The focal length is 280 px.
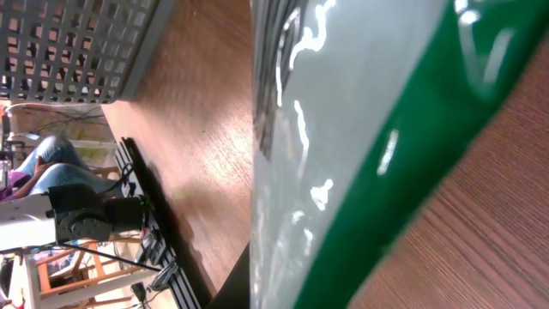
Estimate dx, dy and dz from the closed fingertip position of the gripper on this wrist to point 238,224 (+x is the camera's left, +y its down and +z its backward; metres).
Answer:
(0.048, 0.065, -0.299)

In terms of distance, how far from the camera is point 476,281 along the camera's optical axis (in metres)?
0.213

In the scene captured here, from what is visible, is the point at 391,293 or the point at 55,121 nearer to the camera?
the point at 391,293

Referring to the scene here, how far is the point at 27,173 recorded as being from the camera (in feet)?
5.107

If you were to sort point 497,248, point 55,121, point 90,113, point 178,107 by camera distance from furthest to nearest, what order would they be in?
point 90,113 → point 55,121 → point 178,107 → point 497,248

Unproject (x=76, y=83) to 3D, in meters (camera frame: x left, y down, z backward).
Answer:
(0.382, -0.137, -0.540)

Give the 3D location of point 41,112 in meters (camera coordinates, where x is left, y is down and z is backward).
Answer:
(1.836, -0.330, -2.195)

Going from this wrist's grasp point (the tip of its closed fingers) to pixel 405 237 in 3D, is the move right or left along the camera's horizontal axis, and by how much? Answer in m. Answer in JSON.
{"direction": "right", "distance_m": 0.120}

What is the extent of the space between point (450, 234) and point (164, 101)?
0.509 meters

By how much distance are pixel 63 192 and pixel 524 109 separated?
573mm

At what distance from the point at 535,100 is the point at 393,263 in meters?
0.168

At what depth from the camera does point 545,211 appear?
19.0 centimetres

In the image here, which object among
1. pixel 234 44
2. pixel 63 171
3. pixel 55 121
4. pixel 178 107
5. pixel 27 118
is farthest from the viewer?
pixel 55 121

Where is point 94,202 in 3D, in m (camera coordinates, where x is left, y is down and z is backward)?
(0.287, 0.080, -0.446)

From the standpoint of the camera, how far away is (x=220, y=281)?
1.361 feet

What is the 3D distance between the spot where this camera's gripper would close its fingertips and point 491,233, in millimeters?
203

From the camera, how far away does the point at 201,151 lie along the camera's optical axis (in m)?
0.459

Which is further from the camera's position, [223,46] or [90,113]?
[90,113]

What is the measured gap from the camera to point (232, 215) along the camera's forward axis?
401mm

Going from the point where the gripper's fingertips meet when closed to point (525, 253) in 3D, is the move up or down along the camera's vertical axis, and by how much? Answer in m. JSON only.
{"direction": "down", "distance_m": 0.036}

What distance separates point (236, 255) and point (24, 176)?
5.759 feet

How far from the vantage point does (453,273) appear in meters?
0.223

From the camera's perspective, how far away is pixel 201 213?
0.452m

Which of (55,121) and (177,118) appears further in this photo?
(55,121)

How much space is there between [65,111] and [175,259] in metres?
2.464

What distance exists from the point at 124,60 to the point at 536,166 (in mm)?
640

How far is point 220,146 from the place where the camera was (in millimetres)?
427
